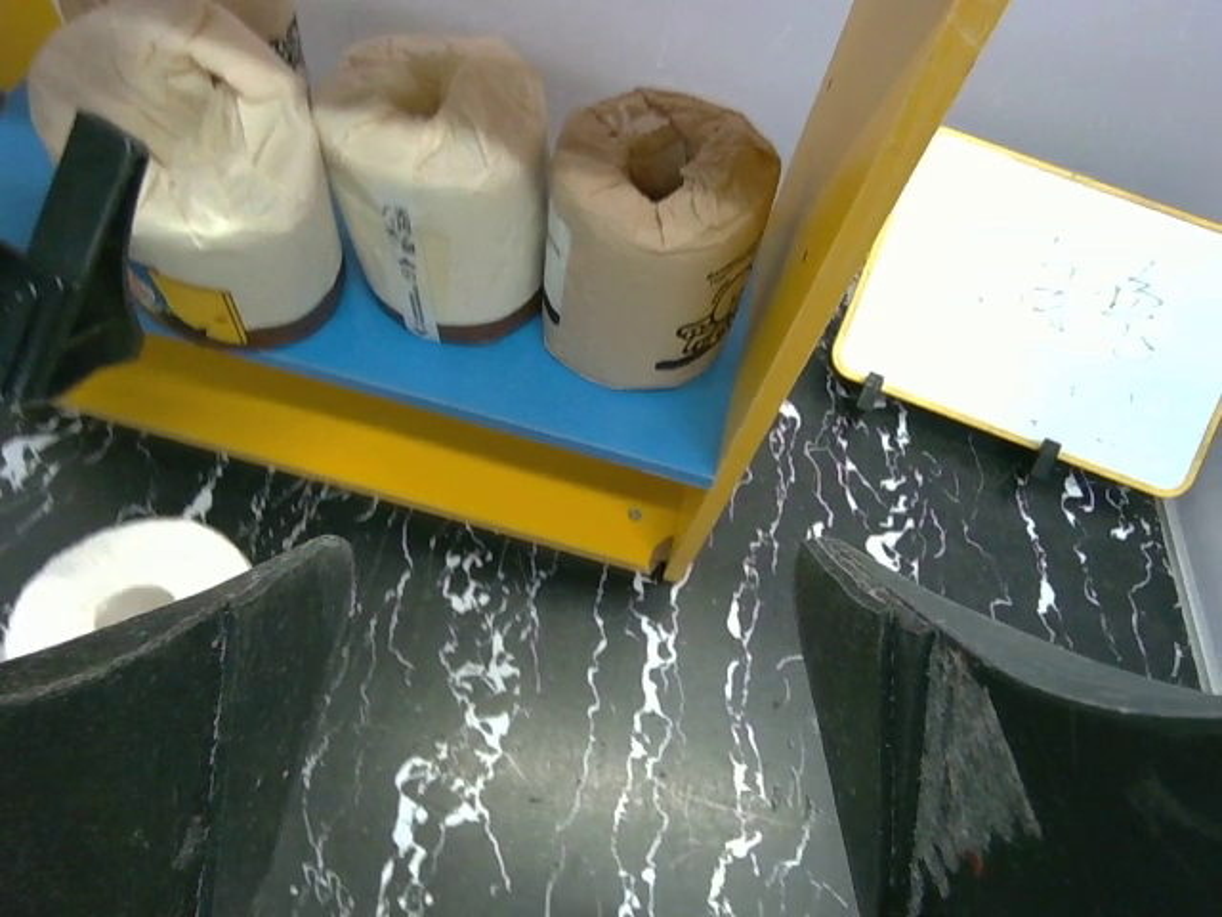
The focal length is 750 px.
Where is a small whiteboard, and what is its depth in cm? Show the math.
Pixel: (1033, 304)
Edge pixels: (1006, 436), (1100, 186)
Span in pixels = √((1100 − 1006)² + (436 − 186)²) = 267 px
Real span ≈ 20.6 cm
Distance from the camera = focal length × real span ÷ span in pixels = 750 × 20.6 ÷ 267 = 57.9 cm
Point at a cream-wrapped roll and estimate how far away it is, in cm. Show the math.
Pixel: (663, 176)
Edge pixels: (604, 384), (686, 96)
Span in pixels = √((686 − 604)² + (384 − 96)²) = 299 px
Real span ≈ 14.7 cm
Distance from the camera = focal length × real span ÷ span in pixels = 750 × 14.7 ÷ 299 = 36.9 cm
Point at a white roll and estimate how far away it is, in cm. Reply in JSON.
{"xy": [134, 568], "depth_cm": 37.5}
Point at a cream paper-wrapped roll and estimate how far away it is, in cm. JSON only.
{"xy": [235, 237], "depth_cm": 30.3}
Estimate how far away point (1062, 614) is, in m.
0.546
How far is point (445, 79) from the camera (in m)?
0.348
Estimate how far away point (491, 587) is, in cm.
49.9
